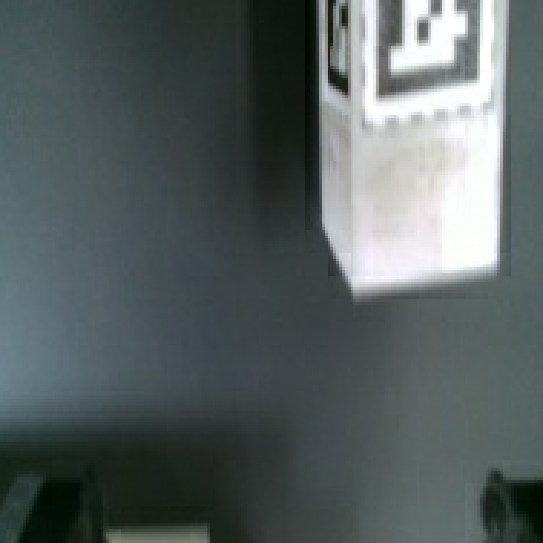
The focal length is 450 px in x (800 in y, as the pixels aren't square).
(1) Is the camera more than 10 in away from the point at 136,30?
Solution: no
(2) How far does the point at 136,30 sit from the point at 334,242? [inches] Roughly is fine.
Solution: Going straight from the point at 334,242 to the point at 136,30 covers 2 in.
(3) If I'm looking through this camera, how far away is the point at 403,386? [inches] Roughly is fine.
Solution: From where the picture was taken, the point at 403,386 is about 5 in away.
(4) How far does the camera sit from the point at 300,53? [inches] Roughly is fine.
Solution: The depth of the point at 300,53 is 4 in.
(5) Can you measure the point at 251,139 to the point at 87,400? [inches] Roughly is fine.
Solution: The point at 251,139 and the point at 87,400 sit about 2 in from each other.
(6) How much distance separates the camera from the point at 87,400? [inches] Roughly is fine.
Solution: The scene depth at the point at 87,400 is 5 in.
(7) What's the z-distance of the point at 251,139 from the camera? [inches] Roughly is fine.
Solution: In this image, the depth of the point at 251,139 is roughly 5 in.
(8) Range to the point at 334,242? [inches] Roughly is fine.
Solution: The scene depth at the point at 334,242 is 4 in.
